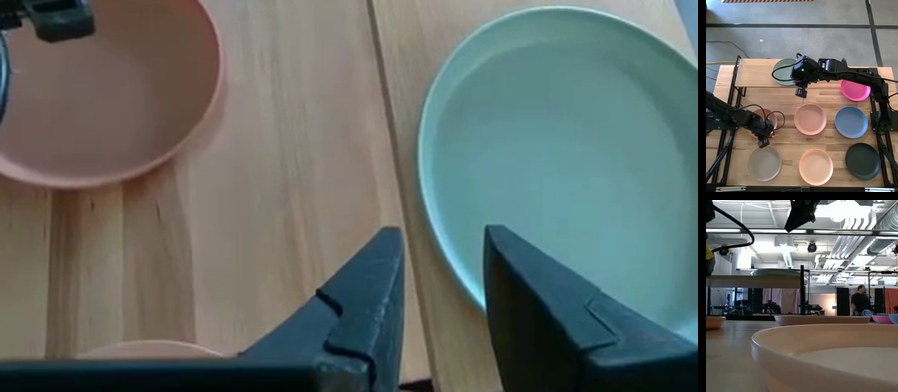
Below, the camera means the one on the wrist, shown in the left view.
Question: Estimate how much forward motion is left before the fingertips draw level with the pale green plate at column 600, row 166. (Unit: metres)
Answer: 0.163 m

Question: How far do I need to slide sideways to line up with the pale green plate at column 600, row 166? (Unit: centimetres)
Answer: right: 9.6 cm

